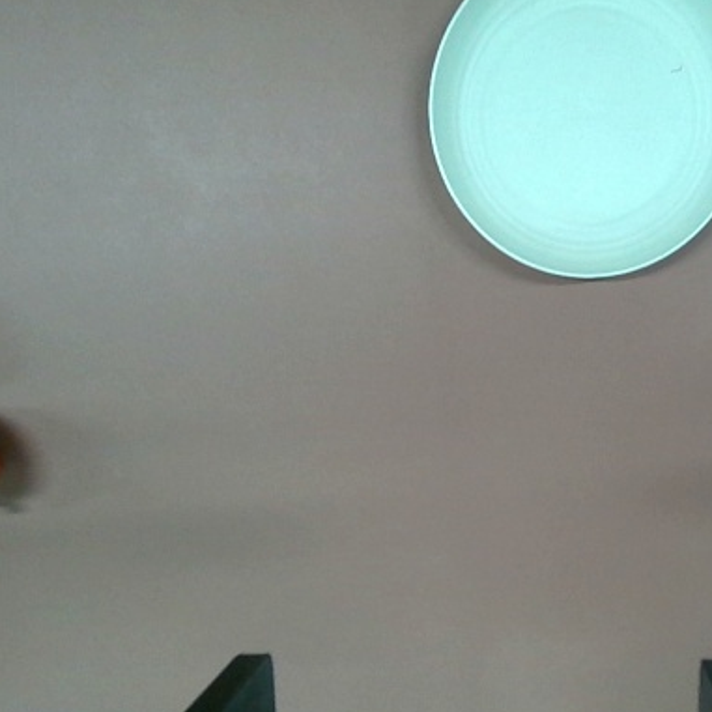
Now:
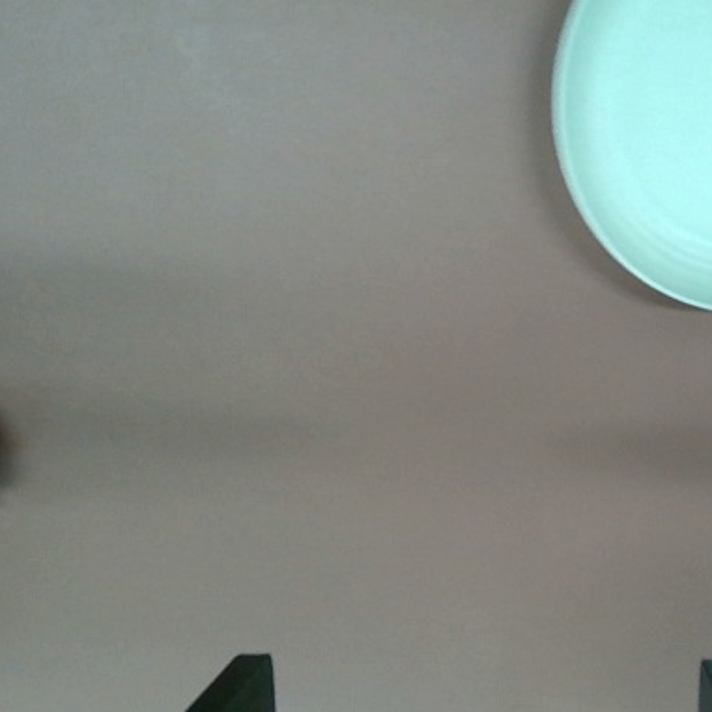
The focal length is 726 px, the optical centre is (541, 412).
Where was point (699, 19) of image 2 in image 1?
[535, 61]
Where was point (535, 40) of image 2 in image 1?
[415, 90]
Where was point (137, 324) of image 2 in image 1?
[128, 344]
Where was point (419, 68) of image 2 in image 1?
[330, 120]
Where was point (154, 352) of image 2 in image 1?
[143, 366]
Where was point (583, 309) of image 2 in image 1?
[480, 292]
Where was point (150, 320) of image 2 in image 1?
[138, 340]
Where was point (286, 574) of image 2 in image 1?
[265, 547]
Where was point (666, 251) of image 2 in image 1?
[535, 237]
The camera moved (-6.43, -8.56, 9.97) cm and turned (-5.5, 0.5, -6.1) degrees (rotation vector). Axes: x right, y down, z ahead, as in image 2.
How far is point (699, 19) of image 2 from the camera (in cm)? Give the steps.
Same point in image 1: (535, 61)
Lens distortion: small
Without the rotation = (535, 61) rotated by (5.5, -0.5, 6.1) degrees = (571, -28)
Parallax in x = 571 - 699 = -128 px
Pixels from centre = 571 - 541 = 30 px
Depth = (focal length × move right - pixels from centre × move ahead) / parallax = (726 × (-6.43) - 30 × 9.97) / (-128) = (-4668.18 - 299.1) / (-128) = -4967.28 / (-128) = 38.8 cm
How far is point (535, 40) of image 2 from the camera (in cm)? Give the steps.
Same point in image 1: (415, 90)
Lens distortion: small
Without the rotation = (415, 90) rotated by (5.5, -0.5, 6.1) degrees = (443, -11)
Parallax in x = 443 - 535 = -92 px
Pixels from centre = 443 - 541 = -98 px
Depth = (focal length × move right - pixels from centre × move ahead) / parallax = (726 × (-6.43) - (-98) × 9.97) / (-92) = (-4668.18 - (-977.06)) / (-92) = -3691.12 / (-92) = 40.1 cm
